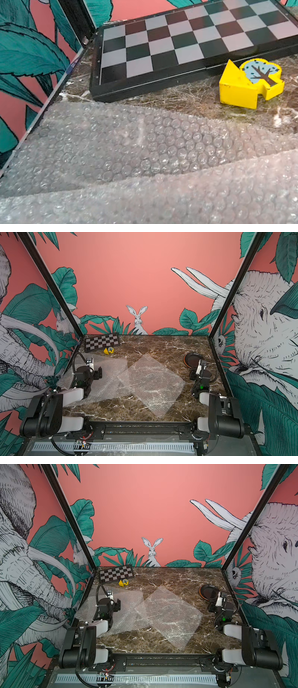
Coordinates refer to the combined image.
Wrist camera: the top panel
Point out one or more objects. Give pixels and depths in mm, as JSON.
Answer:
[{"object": "flat bubble wrap", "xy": [195, 186], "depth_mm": 192}]

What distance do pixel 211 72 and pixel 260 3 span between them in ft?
0.489

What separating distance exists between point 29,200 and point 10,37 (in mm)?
252

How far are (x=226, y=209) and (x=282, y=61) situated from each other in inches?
8.14

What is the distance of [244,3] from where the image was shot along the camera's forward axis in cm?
33.9

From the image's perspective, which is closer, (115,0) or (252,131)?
(252,131)

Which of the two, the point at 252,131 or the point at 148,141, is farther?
the point at 148,141

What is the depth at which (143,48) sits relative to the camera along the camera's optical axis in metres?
0.326

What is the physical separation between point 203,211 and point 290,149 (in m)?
0.101

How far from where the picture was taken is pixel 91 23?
1.677 ft

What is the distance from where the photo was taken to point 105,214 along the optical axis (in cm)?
19.6

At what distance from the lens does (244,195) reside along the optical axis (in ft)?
0.578

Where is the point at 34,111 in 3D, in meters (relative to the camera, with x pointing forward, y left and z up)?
(0.407, 0.171, 0.000)

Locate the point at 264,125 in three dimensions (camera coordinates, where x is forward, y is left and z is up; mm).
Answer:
(224, -123, -13)

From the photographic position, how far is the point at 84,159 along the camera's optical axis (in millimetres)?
248

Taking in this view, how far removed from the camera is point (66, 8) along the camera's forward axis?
47.8 centimetres

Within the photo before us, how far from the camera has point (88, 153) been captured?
0.251 m

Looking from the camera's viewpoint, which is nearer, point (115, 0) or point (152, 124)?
point (152, 124)
